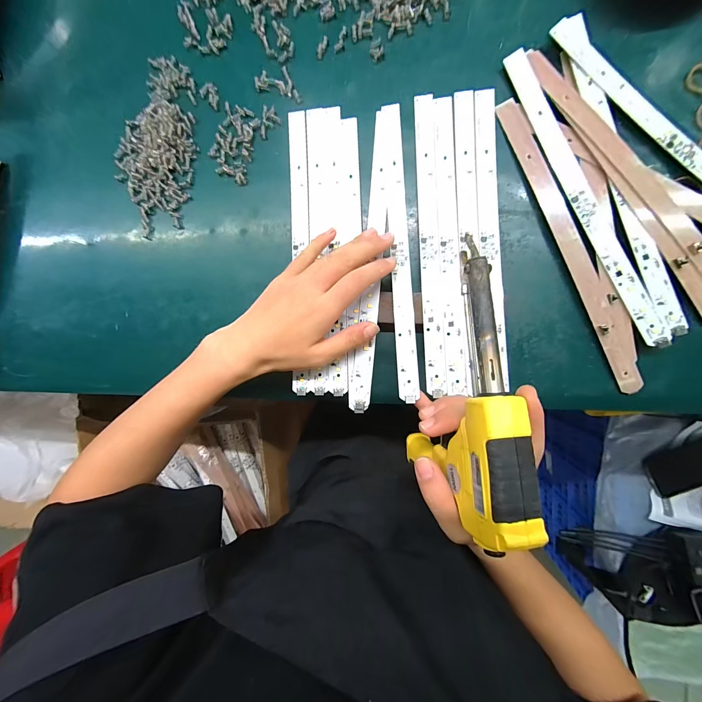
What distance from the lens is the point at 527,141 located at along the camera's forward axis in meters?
0.272

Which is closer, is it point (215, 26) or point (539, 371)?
point (539, 371)

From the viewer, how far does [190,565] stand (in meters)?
0.188

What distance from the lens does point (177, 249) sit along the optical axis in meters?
0.331

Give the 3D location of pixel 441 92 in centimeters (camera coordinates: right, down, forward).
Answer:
(8.7, -24.7, 28.6)

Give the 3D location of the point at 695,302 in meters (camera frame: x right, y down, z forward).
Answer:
(0.296, -0.042, 0.256)

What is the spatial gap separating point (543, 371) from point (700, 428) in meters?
0.581

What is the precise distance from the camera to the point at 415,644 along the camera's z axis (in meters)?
0.181

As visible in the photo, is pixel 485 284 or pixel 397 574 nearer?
pixel 485 284

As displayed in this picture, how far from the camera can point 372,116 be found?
29.5 centimetres

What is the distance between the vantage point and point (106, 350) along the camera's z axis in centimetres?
34.7

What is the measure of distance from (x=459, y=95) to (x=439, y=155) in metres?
0.059

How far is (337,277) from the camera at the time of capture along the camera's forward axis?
24.4 centimetres

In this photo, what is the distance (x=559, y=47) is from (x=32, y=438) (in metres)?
1.338

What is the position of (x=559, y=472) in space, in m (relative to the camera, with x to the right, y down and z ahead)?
(0.594, 0.346, 0.849)

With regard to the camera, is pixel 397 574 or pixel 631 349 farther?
pixel 631 349

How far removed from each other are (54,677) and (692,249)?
0.511 metres

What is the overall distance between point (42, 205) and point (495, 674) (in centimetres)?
61.2

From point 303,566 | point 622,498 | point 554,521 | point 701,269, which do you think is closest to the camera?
point 303,566

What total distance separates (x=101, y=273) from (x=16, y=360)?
180mm

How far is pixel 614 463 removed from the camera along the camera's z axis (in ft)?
1.961

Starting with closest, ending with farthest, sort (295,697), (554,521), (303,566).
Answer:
(295,697), (303,566), (554,521)

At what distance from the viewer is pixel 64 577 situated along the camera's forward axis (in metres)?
0.208
